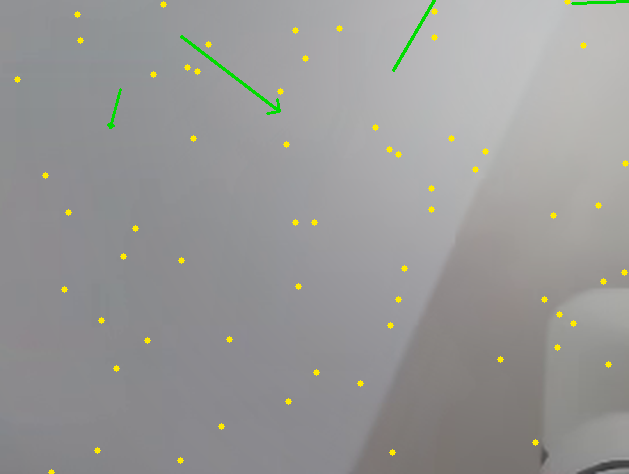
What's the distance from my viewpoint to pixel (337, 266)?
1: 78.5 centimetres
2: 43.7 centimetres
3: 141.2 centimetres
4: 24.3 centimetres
1: 78.5 centimetres
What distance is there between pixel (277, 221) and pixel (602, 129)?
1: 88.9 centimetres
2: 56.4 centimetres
2: 56.4 centimetres
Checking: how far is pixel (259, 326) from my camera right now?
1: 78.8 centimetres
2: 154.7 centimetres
1: 78.8 centimetres
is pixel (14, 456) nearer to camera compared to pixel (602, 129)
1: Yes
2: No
1: Yes
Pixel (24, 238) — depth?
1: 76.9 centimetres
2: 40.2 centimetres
1: 76.9 centimetres
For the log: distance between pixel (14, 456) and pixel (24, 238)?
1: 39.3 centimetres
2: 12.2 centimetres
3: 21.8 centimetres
2: 12.2 centimetres
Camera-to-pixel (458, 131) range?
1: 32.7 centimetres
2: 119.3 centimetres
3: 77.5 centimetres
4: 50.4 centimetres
3: 77.5 centimetres
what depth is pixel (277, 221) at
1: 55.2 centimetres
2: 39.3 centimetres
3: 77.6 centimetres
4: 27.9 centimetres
3: 77.6 centimetres
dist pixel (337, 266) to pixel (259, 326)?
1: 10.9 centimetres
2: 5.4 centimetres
2: 5.4 centimetres
